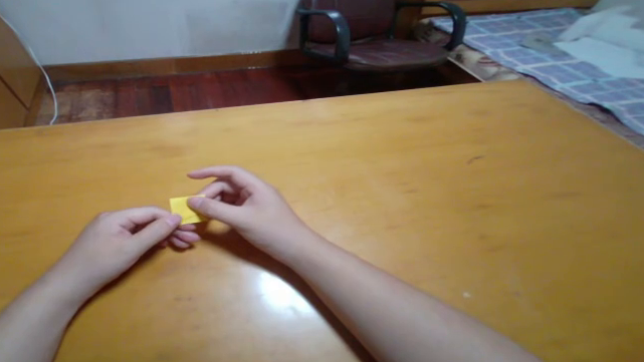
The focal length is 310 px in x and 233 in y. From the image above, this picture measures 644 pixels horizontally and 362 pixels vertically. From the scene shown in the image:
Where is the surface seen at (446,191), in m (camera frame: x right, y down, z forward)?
(0.148, 0.014, 0.465)

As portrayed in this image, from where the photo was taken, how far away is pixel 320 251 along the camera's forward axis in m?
0.30

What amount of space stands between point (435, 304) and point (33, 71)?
1.79m

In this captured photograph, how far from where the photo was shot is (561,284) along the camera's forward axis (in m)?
0.42

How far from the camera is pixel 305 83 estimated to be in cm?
177.9

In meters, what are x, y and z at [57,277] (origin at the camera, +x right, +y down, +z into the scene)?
(-0.214, 0.109, 0.224)

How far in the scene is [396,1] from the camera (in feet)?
4.96

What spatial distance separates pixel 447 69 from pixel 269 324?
1.61 metres

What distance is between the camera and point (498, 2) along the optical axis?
5.634 feet

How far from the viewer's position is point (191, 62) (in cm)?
154.5

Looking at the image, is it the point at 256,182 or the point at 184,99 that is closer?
the point at 256,182

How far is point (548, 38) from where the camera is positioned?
1.65 metres

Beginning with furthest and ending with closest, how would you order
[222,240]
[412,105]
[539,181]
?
[412,105] > [539,181] > [222,240]

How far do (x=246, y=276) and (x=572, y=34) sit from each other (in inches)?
81.67

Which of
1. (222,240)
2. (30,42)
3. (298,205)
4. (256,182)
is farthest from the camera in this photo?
(30,42)

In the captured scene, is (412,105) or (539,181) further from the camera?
(412,105)

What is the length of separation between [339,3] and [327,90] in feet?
2.13

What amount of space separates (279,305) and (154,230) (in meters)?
0.16

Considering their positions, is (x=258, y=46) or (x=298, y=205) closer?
(x=298, y=205)

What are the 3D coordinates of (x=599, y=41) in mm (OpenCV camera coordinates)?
(1191, -847, 1713)

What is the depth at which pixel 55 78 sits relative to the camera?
1.29 m

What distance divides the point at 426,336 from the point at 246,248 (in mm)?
175

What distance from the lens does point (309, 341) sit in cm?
31.9
